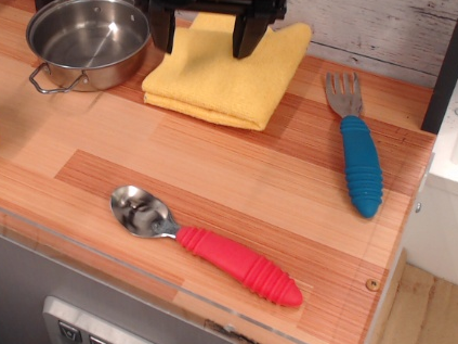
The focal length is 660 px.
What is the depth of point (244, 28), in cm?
44.8
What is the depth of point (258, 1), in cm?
42.8
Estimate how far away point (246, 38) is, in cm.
44.9
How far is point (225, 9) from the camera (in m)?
0.437
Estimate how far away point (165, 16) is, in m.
0.432
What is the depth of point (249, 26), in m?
0.437
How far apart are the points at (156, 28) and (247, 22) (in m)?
0.061
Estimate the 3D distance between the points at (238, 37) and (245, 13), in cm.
3.5
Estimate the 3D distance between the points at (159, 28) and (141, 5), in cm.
1.9
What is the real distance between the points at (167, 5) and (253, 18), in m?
0.057
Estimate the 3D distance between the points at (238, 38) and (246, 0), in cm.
4.2
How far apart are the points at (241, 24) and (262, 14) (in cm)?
3.5
